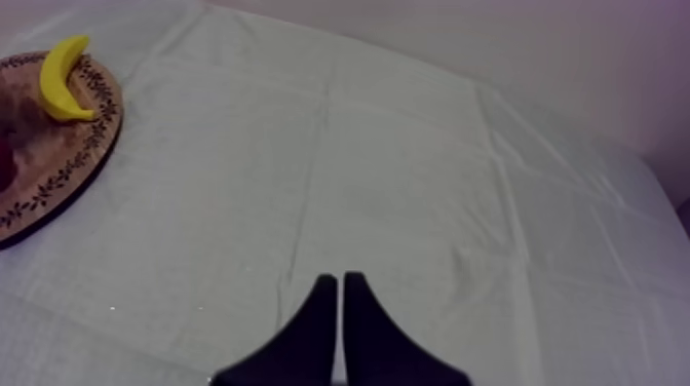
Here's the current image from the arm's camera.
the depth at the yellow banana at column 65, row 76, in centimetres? 35.0 cm
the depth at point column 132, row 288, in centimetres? 24.7 cm
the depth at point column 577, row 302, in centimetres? 34.4 cm
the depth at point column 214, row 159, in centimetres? 35.6 cm
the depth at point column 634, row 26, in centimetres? 50.6 cm
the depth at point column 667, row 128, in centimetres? 62.0 cm
